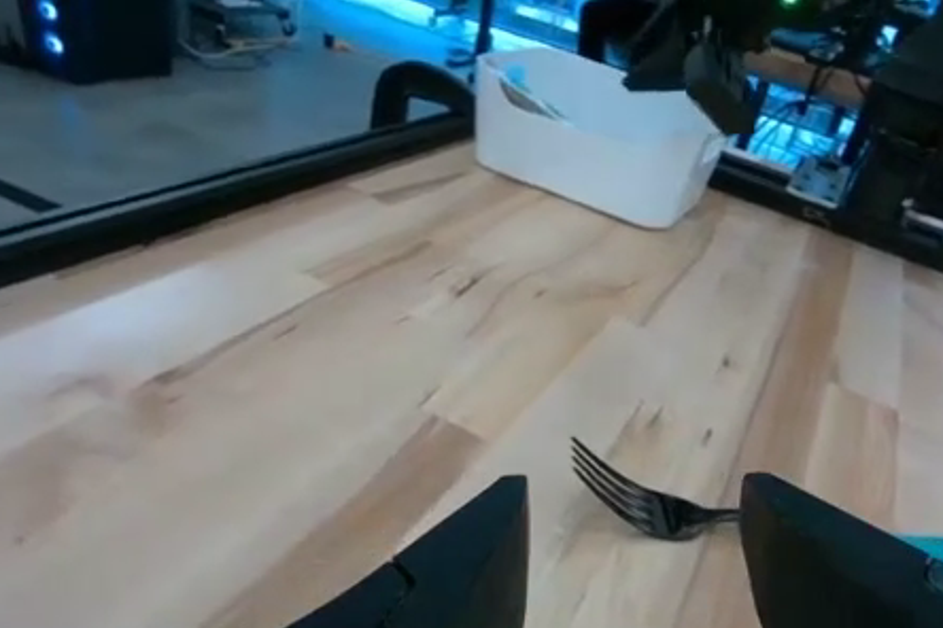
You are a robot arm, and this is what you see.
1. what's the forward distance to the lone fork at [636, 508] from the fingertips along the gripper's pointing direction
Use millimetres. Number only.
150
